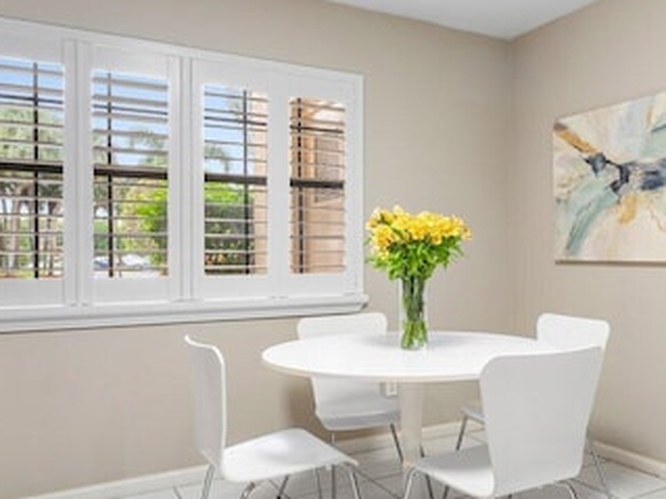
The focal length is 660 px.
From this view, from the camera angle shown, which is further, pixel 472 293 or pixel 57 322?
pixel 472 293

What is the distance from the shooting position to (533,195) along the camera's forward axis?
400cm

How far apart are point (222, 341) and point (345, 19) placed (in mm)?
1883

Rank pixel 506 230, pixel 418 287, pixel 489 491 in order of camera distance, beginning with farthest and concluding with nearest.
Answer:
1. pixel 506 230
2. pixel 418 287
3. pixel 489 491

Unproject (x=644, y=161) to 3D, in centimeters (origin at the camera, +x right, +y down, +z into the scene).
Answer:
(157, -44, 316)

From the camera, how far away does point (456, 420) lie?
4.08 m

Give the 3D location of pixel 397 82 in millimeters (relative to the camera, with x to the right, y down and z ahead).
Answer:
(395, -984, 3884)

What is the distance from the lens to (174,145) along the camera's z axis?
131 inches

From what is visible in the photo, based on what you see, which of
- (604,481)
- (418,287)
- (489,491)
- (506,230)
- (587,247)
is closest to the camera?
(489,491)

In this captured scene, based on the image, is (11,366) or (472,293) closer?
(11,366)

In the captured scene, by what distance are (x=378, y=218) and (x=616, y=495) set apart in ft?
5.73

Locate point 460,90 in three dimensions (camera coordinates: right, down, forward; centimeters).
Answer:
(81, -99, 407)

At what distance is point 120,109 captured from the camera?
10.6 ft

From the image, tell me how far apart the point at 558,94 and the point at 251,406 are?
249 centimetres

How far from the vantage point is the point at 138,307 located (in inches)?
128

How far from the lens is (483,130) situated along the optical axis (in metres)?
4.14

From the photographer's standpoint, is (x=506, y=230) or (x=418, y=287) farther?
(x=506, y=230)

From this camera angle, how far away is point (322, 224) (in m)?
3.67

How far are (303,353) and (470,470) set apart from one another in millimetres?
718

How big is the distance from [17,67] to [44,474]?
70.2 inches

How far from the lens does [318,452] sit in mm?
2313

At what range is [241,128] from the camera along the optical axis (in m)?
3.47

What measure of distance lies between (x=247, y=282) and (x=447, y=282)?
1.25 metres
